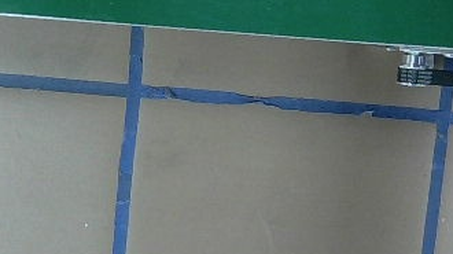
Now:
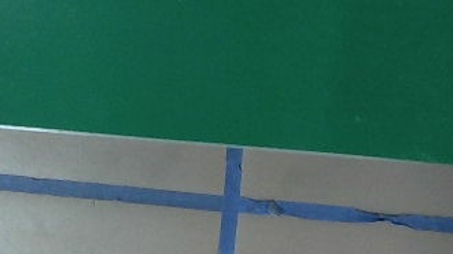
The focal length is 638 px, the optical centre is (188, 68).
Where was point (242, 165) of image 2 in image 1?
[143, 58]
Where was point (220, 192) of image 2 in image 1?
[125, 81]
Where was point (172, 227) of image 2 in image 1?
[86, 110]
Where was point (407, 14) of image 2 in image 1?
out of view
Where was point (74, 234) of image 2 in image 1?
[4, 117]
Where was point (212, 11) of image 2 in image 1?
out of view
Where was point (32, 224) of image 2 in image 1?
out of view
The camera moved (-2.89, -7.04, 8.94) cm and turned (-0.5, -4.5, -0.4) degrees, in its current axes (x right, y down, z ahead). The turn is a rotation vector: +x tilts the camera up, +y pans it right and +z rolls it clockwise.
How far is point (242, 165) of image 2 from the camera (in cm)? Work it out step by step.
Same point in image 1: (143, 58)
Lens distortion: small
Without the rotation = (143, 58) rotated by (0.5, 4.5, 0.4) degrees = (193, 52)
Disparity in y = 52 - 165 = -113 px
Pixels from centre = 52 - 68 = -16 px
Depth = (focal length · move down - pixels from centre · move ahead) / disparity = (638 · (-7.04) - (-16) · 8.94) / (-113) = (-4491.52 - (-143.04)) / (-113) = -4348.48 / (-113) = 38.5 cm
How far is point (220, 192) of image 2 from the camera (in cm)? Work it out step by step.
Same point in image 1: (125, 81)
Lens distortion: small
Without the rotation = (125, 81) rotated by (0.5, 4.5, 0.4) degrees = (175, 75)
Disparity in y = 75 - 192 = -117 px
Pixels from centre = 75 - 68 = 7 px
Depth = (focal length · move down - pixels from centre · move ahead) / disparity = (638 · (-7.04) - 7 · 8.94) / (-117) = (-4491.52 - 62.58) / (-117) = -4554.1 / (-117) = 38.9 cm
